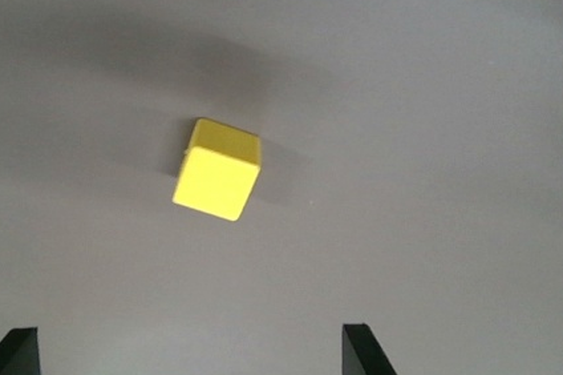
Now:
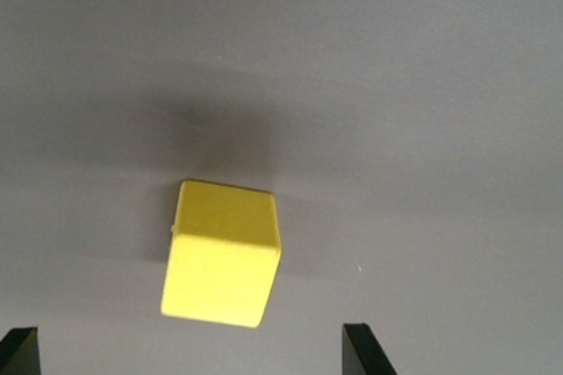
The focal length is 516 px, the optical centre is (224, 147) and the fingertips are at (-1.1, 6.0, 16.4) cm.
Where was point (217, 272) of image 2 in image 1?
[215, 176]
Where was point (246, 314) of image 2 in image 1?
[229, 211]
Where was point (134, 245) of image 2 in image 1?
[154, 161]
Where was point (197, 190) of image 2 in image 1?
[207, 124]
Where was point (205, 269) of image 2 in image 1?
[206, 172]
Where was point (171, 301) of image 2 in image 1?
[181, 193]
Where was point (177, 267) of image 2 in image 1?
[188, 168]
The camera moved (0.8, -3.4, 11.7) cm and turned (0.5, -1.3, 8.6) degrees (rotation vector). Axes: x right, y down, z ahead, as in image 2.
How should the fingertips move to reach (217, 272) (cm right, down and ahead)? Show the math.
Same point in image 1: (215, 176)
Lens distortion: small
Corrected for the turn = (215, 176) rotated by (-0.5, 1.3, -8.6) degrees = (231, 181)
Shift in y = 181 − 272 = -91 px
Pixels from centre = 181 − 147 = 34 px
Depth = (focal length × move down − pixels from centre × move ahead) ÷ shift = (516 × (-3.4) − 34 × 11.7) ÷ (-91) = (-1754.4 − 397.8) ÷ (-91) = -2152.2 ÷ (-91) = 23.7 cm
Right of the camera = (x − centre x) × depth ÷ focal length = (217 − 224) × 23.7 ÷ 516 = -0.3 cm
Down from the camera = (y − centre y) × depth ÷ focal length = (272 − 147) × 23.7 ÷ 516 = 5.7 cm
Offset = (right, down, depth) − fingertips = (-0.3, 5.7, 23.7) − (-1.1, 6.0, 16.4) = (0.8, -0.3, 7.3) cm
Between the fingers? no
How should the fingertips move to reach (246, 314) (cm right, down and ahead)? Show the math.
Same point in image 1: (229, 211)
Lens distortion: small
Corrected for the turn = (229, 211) rotated by (-0.5, 1.3, -8.6) degrees = (251, 213)
Shift in y = 213 − 314 = -101 px
Pixels from centre = 213 − 147 = 66 px
Depth = (focal length × move down − pixels from centre × move ahead) ÷ shift = (516 × (-3.4) − 66 × 11.7) ÷ (-101) = (-1754.4 − 772.2) ÷ (-101) = -2526.6 ÷ (-101) = 25.0 cm
Right of the camera = (x − centre x) × depth ÷ focal length = (246 − 224) × 25.0 ÷ 516 = 1.1 cm
Down from the camera = (y − centre y) × depth ÷ focal length = (314 − 147) × 25.0 ÷ 516 = 8.1 cm
Offset = (right, down, depth) − fingertips = (1.1, 8.1, 25.0) − (-1.1, 6.0, 16.4) = (2.2, 2.1, 8.6) cm
Between the fingers? no
